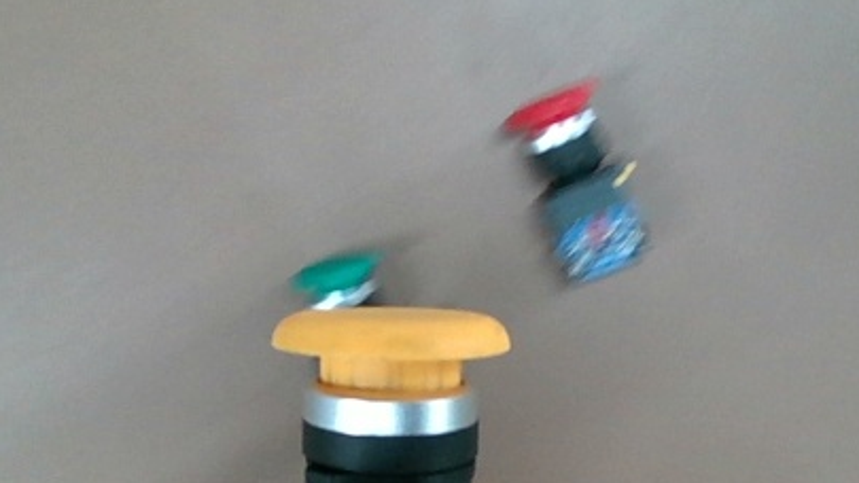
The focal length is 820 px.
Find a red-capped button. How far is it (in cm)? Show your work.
Position in the image: (567, 102)
Edge pixels: (509, 131), (595, 88)
Size in the image = √((595 - 509)² + (131 - 88)²) = 96 px
Real size ≈ 4.0 cm
Depth = focal length · real size / size in the image = 820 · 4.0 / 96 = 34.2 cm
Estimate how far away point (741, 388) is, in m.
0.39
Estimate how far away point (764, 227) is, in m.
0.37
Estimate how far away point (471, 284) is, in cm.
38.2
